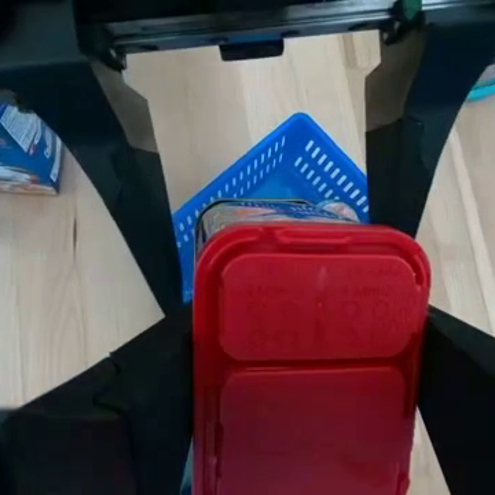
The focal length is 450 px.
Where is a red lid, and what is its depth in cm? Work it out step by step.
Pixel: (312, 289)
Edges: (194, 358), (418, 358)
Size in pixels = 418 - 194 = 224 px
True size ~ 4.5 cm
Depth = focal length * true size / size in pixels = 450 * 4.5 / 224 = 9.0 cm
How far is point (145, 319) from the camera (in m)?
0.331
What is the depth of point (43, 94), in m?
0.105
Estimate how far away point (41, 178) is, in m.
0.305
